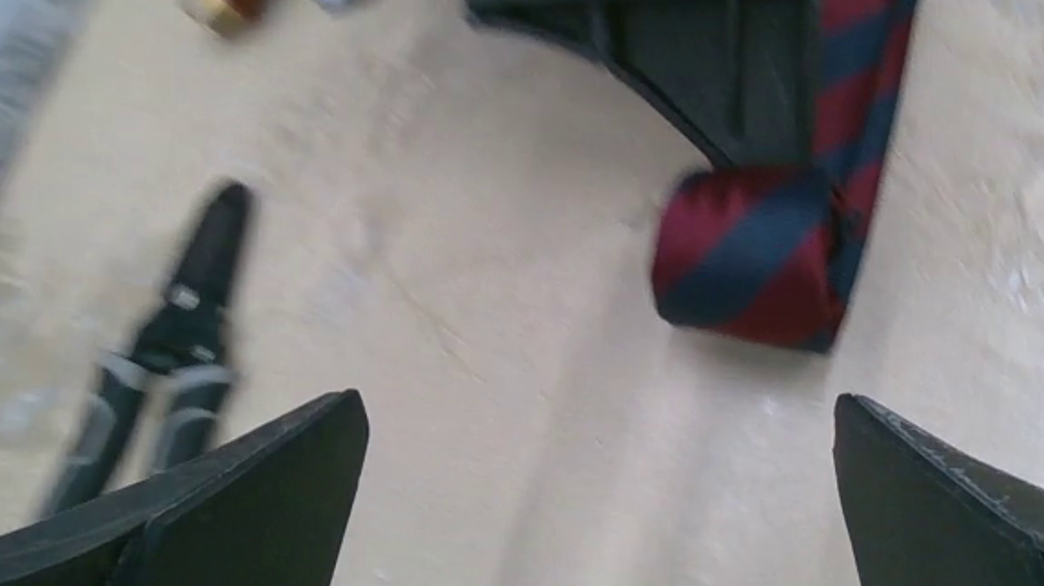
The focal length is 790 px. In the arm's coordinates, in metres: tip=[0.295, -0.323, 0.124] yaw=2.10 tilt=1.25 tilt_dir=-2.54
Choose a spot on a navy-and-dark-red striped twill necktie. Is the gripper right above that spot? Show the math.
Navy-and-dark-red striped twill necktie: at (767, 227)
Where the gripper would land: (674, 490)
Offset right in the picture ≈ 0.033 m
Offset up in the picture ≈ 0.061 m
Picture right, in the arm's axes = (cos(yaw), sin(yaw)) = (cos(2.10), sin(2.10)) = (-0.505, 0.863)
Picture up, in the arm's axes = (-sin(yaw), cos(yaw)) = (-0.863, -0.505)
Move = offset right × picture right + offset up × picture up = 0.033 × (-0.505, 0.863) + 0.061 × (-0.863, -0.505) = (-0.069, -0.002) m
New position = tip + move = (0.295, -0.323) + (-0.069, -0.002) = (0.226, -0.325) m
Length of the move = √((-0.069)² + (-0.002)²) = 0.069 m
Lined up (within 0.02 m)? 0.069 ≥ 0.02, so no
